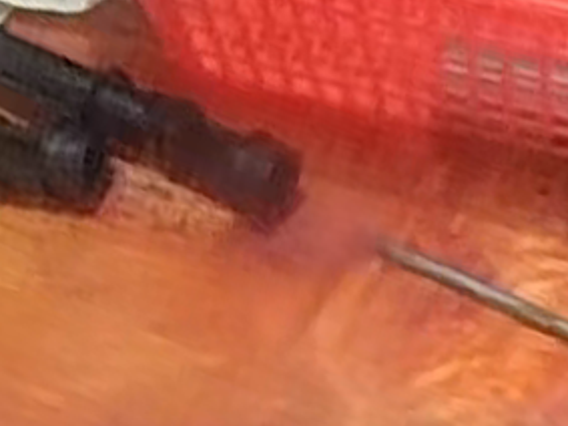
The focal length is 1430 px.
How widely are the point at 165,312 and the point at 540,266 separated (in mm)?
108

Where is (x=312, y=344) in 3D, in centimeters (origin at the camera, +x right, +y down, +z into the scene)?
(0.8, 3.7, 39.7)

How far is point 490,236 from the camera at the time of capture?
16.38 inches

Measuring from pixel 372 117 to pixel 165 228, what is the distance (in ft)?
0.236

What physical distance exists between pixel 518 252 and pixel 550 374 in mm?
44

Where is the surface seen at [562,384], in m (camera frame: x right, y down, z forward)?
(0.075, 0.046, 0.379)

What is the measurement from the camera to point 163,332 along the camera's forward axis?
404mm

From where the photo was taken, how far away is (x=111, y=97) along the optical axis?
1.424 ft

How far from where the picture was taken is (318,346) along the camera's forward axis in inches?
15.62

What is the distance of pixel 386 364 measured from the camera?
1.275 ft

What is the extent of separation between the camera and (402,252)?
412mm

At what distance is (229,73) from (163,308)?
3.24 inches

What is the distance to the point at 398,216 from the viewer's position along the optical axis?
1.377ft

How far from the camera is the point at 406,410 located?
14.90 inches

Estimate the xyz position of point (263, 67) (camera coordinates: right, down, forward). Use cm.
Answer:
(-0.6, -4.4, 44.0)

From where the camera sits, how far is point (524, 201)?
421 mm

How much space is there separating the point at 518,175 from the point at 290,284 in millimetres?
77
